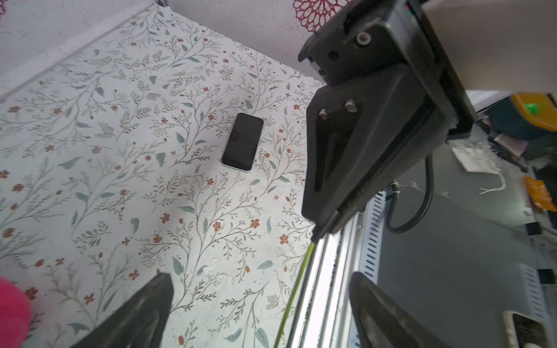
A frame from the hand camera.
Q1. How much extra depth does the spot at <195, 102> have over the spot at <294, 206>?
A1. 7.2 cm

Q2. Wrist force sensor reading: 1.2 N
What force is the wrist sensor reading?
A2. The wrist force sensor reads 1.2 N.

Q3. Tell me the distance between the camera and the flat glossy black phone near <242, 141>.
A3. 44.5 cm

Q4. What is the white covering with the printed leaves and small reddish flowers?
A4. It looks like a floral tablecloth.

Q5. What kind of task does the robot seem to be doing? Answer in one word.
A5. Manipulation

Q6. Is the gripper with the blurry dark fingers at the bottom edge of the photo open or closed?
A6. It is open.

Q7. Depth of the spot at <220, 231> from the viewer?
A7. 36.0 cm

